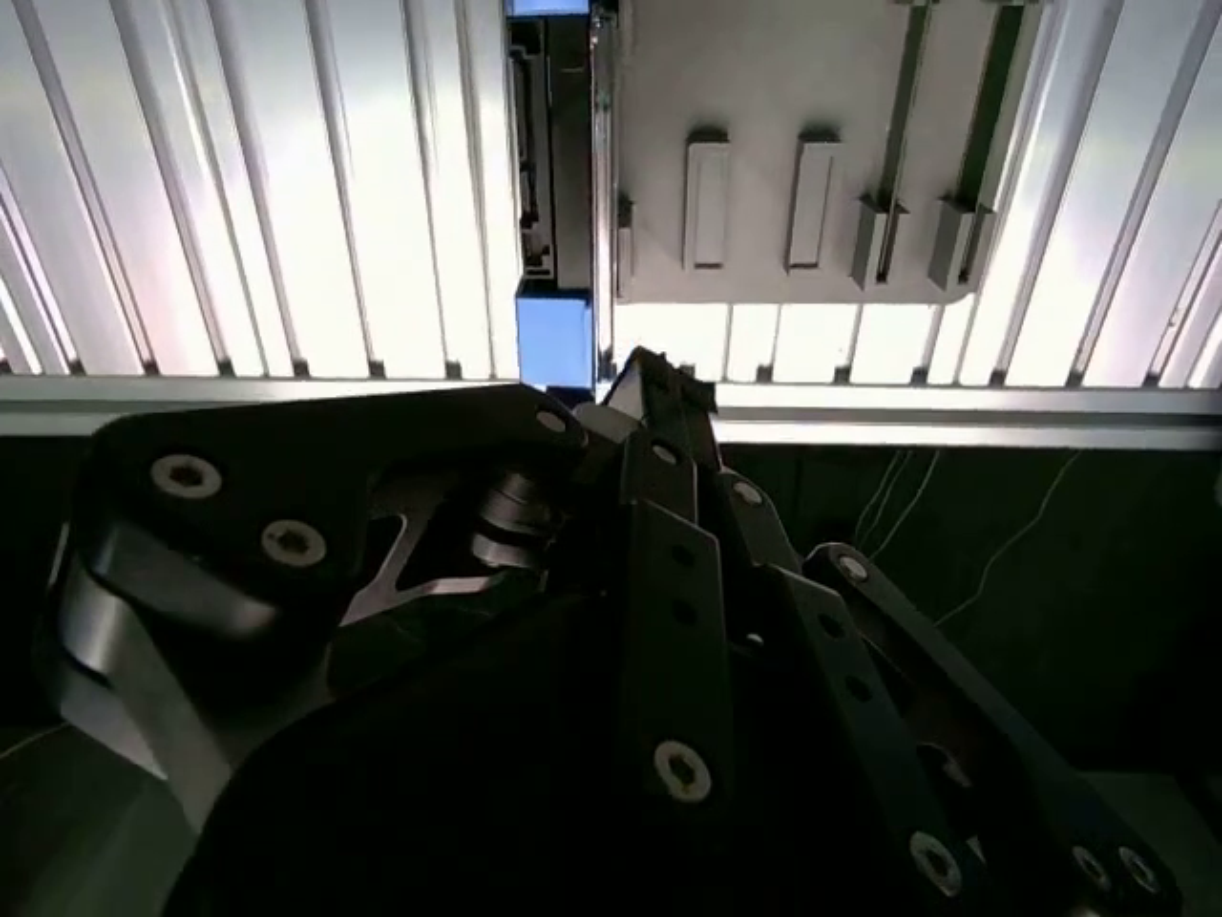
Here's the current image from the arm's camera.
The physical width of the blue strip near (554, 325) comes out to 20 mm.
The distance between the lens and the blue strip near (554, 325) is 205 mm.
